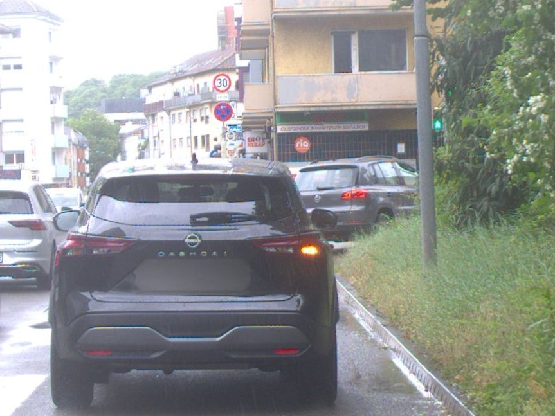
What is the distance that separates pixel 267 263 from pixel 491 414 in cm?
162

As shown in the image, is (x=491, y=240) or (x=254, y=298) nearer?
(x=254, y=298)

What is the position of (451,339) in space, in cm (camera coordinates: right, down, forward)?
(128, 96, 1624)

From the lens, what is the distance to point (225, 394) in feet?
42.8

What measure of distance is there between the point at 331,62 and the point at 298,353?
54.8 m

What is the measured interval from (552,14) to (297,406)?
11.1 ft

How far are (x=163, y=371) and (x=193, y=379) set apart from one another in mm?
190

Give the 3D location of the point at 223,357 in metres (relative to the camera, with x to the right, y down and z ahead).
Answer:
(-0.32, 0.88, 13.05)

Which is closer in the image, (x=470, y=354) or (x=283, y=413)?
(x=283, y=413)

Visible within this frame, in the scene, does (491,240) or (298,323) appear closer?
(298,323)

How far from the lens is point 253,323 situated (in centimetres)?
1308

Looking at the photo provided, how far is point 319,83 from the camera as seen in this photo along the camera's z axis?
218ft

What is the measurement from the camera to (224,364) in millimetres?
13071

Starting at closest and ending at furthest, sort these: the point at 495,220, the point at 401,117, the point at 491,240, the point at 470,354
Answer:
the point at 470,354, the point at 491,240, the point at 495,220, the point at 401,117

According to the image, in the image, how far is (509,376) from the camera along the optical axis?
1301 cm

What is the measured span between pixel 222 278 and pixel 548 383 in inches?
98.1

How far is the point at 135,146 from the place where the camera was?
42.9 feet

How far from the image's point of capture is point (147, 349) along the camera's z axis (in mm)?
13065

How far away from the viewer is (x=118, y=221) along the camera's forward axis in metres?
13.2

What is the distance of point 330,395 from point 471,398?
1.30m

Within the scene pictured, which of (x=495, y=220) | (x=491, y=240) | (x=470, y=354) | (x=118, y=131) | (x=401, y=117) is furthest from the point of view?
(x=401, y=117)

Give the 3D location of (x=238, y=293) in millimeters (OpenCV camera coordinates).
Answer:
(-232, 503, 13091)

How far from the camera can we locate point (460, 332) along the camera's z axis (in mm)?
15532
